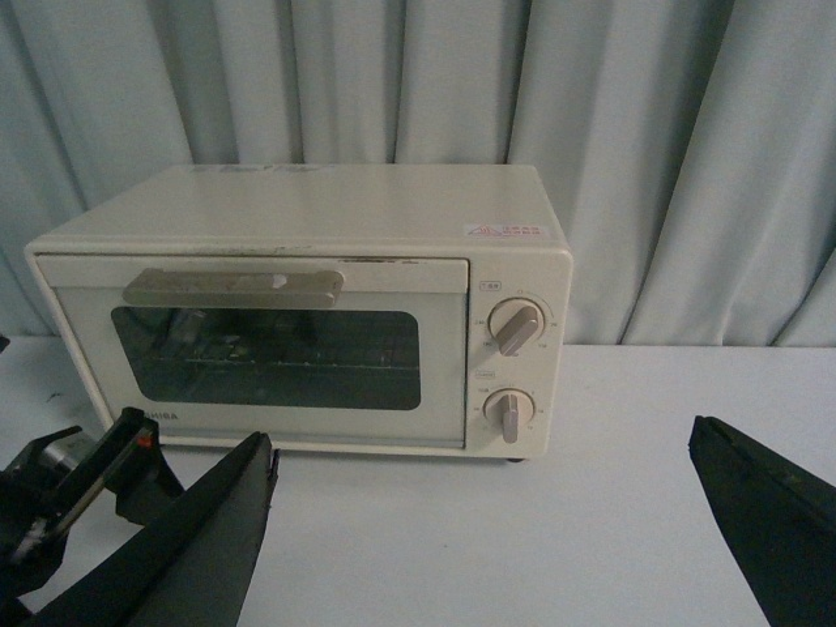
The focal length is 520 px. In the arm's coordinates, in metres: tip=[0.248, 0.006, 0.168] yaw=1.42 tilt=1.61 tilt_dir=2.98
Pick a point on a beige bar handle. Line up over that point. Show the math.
Beige bar handle: at (235, 285)
Going straight down, the gripper lands: below the image
Gap right in the image ≈ -0.120 m
Gap up in the image ≈ 0.211 m
Image right, in the arm's axes = (cos(yaw), sin(yaw)) = (cos(1.42), sin(1.42)) = (0.150, 0.989)
Image up, in the arm's axes = (-sin(yaw), cos(yaw)) = (-0.989, 0.150)
Move = gap right × image right + gap up × image up = -0.120 × (0.150, 0.989) + 0.211 × (-0.989, 0.150) = (-0.227, -0.087) m
New position = tip + move = (0.248, 0.006) + (-0.227, -0.087) = (0.021, -0.081) m
Distance to move = √((-0.227)² + (-0.087)²) = 0.243 m
Lined up to begin with (within 0.02 m)? 0.243 ≥ 0.02, so no
